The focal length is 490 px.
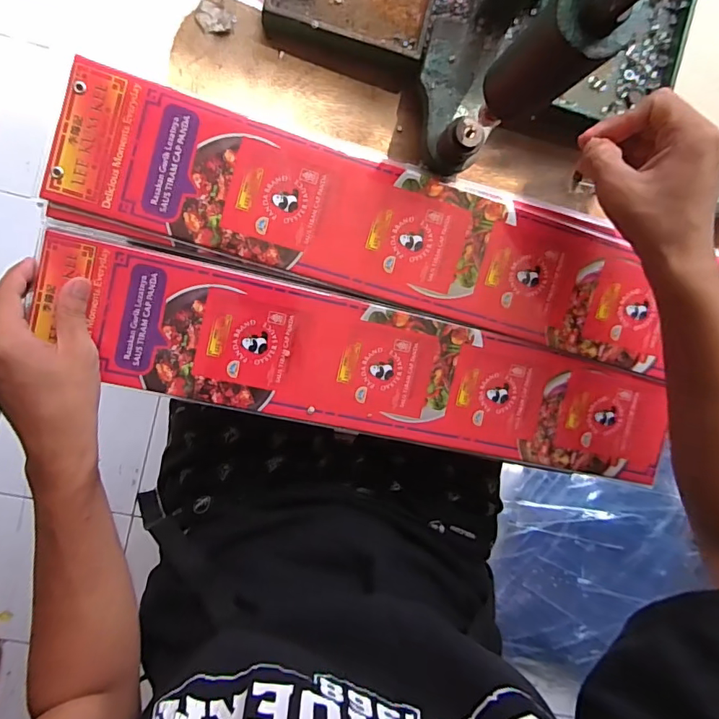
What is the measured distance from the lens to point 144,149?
0.35 metres

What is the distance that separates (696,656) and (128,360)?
43.2 centimetres

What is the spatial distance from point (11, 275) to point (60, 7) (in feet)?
3.48

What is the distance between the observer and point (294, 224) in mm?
390

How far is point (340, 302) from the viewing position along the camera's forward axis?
1.334 ft

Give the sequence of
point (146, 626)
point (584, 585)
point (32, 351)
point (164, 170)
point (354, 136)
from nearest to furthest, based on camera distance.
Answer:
1. point (32, 351)
2. point (164, 170)
3. point (354, 136)
4. point (146, 626)
5. point (584, 585)

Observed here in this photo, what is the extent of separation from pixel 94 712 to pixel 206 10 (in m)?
0.55

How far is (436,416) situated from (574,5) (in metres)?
0.30

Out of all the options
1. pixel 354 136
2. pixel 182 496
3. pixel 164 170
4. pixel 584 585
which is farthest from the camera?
pixel 584 585

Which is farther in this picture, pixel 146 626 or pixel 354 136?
pixel 146 626

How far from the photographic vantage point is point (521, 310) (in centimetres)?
44.3

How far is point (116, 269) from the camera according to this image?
36.5 cm

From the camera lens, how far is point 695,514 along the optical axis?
416mm

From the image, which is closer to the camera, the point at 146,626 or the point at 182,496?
the point at 146,626

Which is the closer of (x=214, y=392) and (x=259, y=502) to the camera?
(x=214, y=392)

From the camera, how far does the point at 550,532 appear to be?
4.149 ft

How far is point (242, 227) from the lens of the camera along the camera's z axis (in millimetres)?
380

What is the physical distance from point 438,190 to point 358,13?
16.0 cm

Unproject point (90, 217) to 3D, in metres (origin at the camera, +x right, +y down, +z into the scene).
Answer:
(-0.206, -0.109, 0.353)

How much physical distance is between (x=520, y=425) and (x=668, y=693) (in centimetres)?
20.7

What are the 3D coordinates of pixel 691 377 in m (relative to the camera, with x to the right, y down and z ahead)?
(0.247, 0.013, 0.386)

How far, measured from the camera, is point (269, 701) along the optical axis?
26.7 centimetres

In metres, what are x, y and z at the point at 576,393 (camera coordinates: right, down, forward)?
(0.199, 0.030, 0.470)
